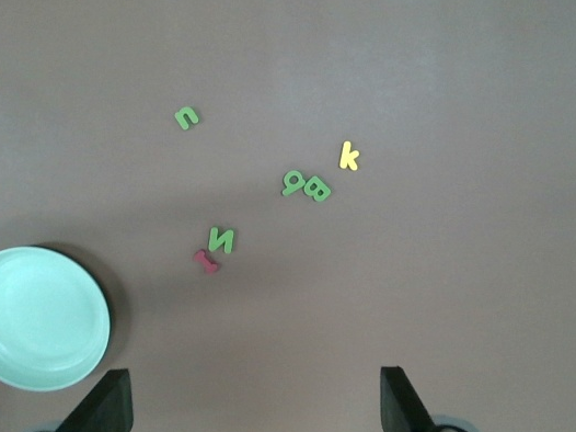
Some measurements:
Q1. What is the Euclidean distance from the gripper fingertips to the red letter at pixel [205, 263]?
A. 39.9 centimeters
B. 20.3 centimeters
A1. A

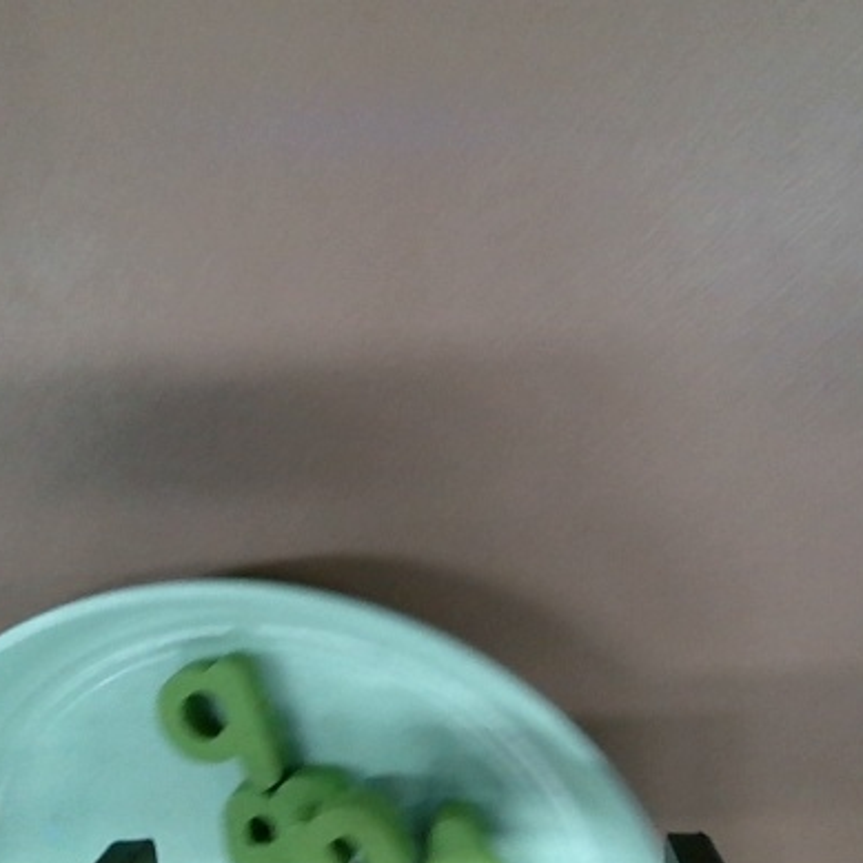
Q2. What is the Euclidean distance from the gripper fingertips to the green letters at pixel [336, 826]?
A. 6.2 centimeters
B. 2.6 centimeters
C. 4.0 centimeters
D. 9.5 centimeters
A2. C

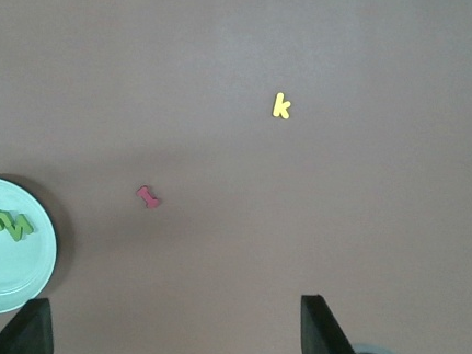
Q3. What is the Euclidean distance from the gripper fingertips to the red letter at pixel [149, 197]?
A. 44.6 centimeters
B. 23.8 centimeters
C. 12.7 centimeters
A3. A

